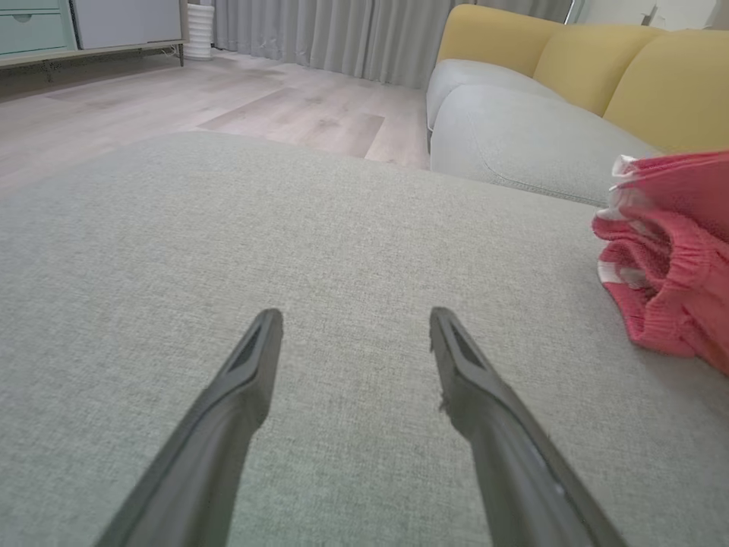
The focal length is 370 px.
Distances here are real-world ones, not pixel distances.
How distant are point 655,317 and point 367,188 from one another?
23.3cm

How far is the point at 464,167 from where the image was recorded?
0.751m

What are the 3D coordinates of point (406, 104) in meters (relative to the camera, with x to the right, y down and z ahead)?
(0.299, -1.203, 2.700)

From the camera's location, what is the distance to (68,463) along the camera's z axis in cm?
12.8

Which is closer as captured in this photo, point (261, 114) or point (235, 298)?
point (235, 298)

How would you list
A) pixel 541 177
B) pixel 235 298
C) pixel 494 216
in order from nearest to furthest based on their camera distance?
pixel 235 298
pixel 494 216
pixel 541 177

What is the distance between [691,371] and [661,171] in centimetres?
11.5

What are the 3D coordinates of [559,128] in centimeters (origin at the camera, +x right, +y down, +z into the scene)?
(44.0, -32.7, 85.7)

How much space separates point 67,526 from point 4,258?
16.5 centimetres

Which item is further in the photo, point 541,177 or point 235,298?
point 541,177

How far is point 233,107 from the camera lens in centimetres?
188.1

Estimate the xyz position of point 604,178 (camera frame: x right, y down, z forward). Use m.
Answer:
(0.401, -0.160, 0.631)

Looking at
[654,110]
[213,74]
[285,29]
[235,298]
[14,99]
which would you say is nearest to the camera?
[235,298]

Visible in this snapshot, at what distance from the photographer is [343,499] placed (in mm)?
135

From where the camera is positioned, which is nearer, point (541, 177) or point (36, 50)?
point (541, 177)

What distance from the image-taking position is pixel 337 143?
1675 millimetres

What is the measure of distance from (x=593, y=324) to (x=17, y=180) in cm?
134.6

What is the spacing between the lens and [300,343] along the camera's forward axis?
183mm

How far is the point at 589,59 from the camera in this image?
5.439 ft

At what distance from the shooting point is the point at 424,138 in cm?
201.3

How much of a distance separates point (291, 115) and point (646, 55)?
4.929ft

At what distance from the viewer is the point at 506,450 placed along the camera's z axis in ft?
0.223

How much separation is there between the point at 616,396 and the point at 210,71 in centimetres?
296.4
